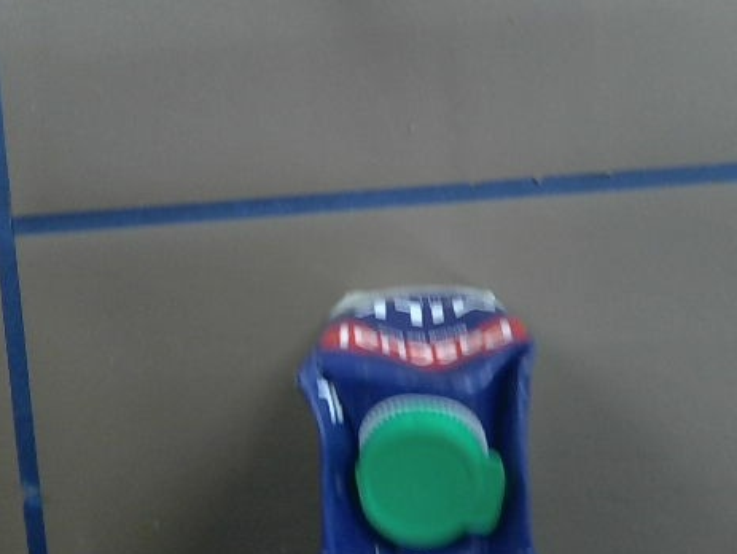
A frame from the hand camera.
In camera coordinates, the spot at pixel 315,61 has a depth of 36.5 centimetres.
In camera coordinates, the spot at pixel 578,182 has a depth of 36.2 centimetres.
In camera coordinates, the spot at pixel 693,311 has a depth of 36.4 centimetres.
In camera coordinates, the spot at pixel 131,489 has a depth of 38.6 centimetres.
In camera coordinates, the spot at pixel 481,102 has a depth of 36.2 centimetres.
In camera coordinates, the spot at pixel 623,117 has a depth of 35.8 centimetres.
